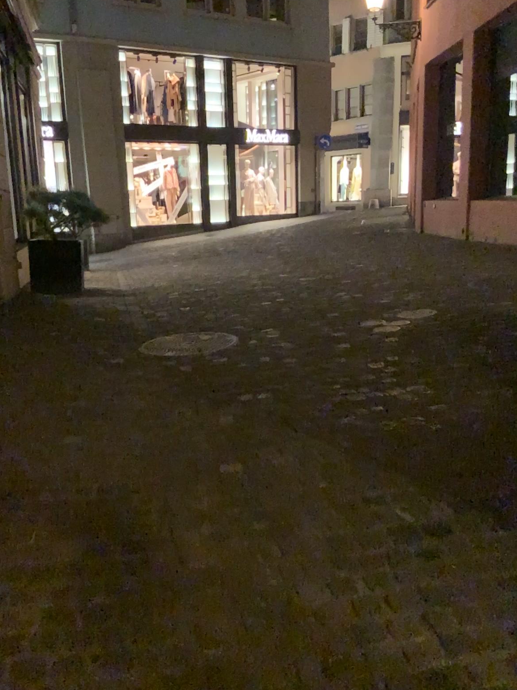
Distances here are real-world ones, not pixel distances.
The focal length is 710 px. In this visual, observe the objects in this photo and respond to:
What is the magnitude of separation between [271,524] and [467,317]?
288cm

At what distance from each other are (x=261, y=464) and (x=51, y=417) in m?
1.17

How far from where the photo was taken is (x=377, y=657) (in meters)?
1.85

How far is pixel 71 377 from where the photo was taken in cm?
409

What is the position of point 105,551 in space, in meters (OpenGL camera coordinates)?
(-0.50, -0.68, -2.31)

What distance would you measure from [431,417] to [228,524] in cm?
122

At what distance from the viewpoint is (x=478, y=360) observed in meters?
3.96

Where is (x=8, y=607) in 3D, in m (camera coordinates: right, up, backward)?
(-0.72, -0.75, -2.01)

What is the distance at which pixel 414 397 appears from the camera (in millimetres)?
3504

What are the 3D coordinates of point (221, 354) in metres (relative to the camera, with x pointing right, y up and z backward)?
(-0.24, -0.06, -4.51)

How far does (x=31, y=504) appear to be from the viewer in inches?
102

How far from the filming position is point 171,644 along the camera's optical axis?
190cm

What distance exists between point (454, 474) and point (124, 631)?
55.6 inches

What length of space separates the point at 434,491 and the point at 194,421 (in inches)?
48.9

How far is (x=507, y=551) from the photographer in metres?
2.27

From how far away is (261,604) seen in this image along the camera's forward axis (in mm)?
2064

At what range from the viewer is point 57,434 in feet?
10.6
